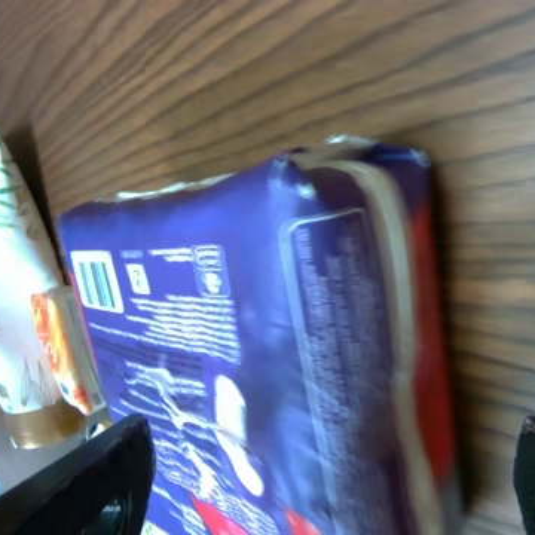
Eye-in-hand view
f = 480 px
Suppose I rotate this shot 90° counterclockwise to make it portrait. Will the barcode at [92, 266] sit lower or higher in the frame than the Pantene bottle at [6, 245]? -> higher
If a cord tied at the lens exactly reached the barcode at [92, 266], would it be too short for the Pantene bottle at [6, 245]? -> yes
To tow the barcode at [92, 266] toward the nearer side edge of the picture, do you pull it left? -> yes
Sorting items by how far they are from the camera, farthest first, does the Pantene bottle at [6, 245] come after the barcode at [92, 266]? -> no
